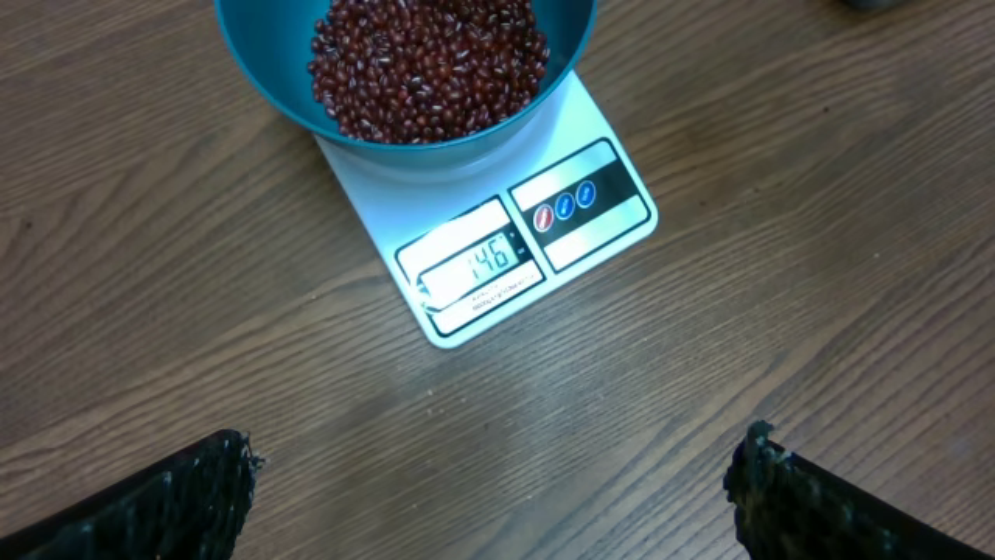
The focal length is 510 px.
[INFO] fingertips to the blue bowl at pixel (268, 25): Left: 113mm, up: 77mm, forward: 205mm.
[INFO] the display at pixel (478, 265) horizontal side vs hand: Left.
[INFO] TCP lateral offset to the white scale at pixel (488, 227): Left: 6mm.
[INFO] forward end effector travel left to the white scale: 200mm.
